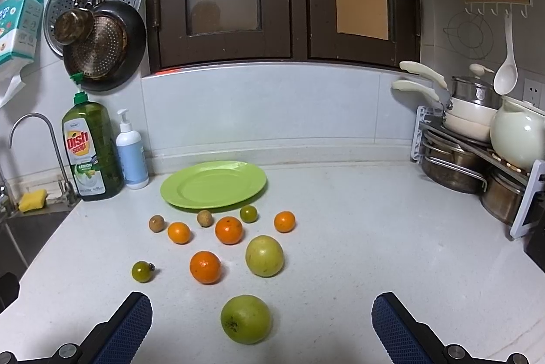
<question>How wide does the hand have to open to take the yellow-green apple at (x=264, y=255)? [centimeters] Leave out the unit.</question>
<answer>4.8</answer>
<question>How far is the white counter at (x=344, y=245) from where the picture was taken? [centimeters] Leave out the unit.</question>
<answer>38.8</answer>
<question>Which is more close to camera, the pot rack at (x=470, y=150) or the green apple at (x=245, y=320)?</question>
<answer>green apple</answer>
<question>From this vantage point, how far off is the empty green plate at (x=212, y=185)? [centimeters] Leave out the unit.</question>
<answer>56.3</answer>
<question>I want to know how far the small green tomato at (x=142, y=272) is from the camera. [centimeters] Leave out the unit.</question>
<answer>32.1</answer>
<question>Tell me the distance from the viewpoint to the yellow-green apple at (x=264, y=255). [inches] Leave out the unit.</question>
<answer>12.6</answer>
